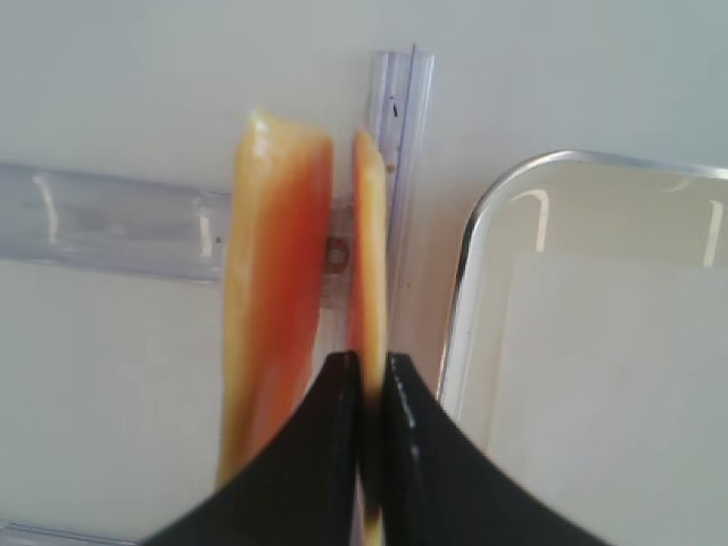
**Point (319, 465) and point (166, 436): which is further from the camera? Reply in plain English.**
Point (166, 436), it's more distant.

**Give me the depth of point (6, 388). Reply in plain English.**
Around 22.1 centimetres.

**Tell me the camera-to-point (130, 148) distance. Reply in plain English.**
I'd estimate 19.6 centimetres.

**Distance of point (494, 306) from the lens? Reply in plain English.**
Its depth is about 19.9 centimetres.

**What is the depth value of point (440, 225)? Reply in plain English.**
Its depth is about 19.4 centimetres.

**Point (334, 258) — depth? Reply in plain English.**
Around 19.3 centimetres.

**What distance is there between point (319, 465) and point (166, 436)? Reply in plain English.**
Just about 16.8 centimetres.

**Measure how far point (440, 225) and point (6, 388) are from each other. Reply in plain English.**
Best guess: 18.1 centimetres.

